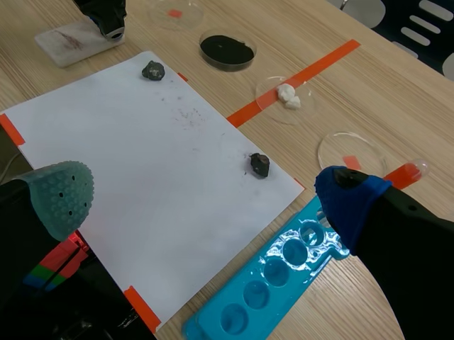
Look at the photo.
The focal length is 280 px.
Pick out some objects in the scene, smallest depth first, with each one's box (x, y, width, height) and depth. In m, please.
- blue test tube rack: [182, 196, 167, 144], 0.239 m
- white paper sheet: [6, 52, 297, 271], 0.297 m
- dark rock: [250, 153, 20, 25], 0.315 m
- dark rock: [142, 61, 23, 20], 0.364 m
- white chalk chunk: [285, 96, 16, 14], 0.383 m
- white chalk chunk: [277, 84, 18, 19], 0.386 m
- petri dish with black powder: [199, 28, 58, 44], 0.428 m
- black chair: [372, 0, 82, 74], 0.975 m

